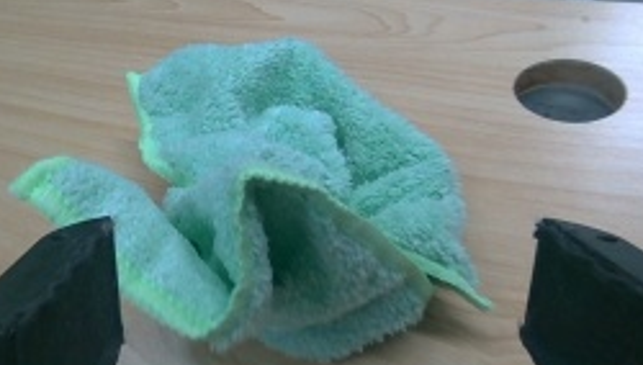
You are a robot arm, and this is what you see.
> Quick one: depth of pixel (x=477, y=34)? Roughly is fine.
Approximately 13 inches
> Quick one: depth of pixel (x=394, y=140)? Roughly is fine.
Approximately 9 inches
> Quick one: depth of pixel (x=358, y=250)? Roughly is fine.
Approximately 7 inches
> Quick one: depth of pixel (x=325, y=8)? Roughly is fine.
Approximately 15 inches
